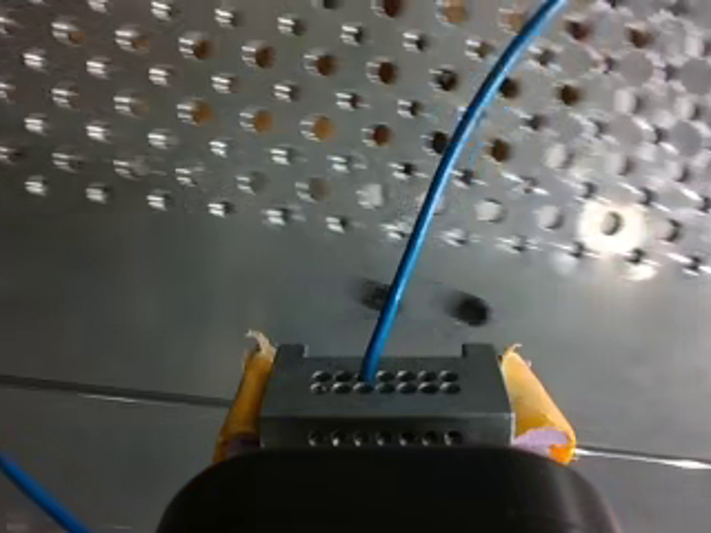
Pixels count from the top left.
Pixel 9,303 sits 23.3 centimetres from the camera.
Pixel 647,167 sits 22.0 centimetres from the camera.
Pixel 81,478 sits 24.4 centimetres from the camera.
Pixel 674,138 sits 21.9 centimetres from the camera.
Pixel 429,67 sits 21.7 centimetres from the camera.
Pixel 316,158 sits 22.2 centimetres from the camera.
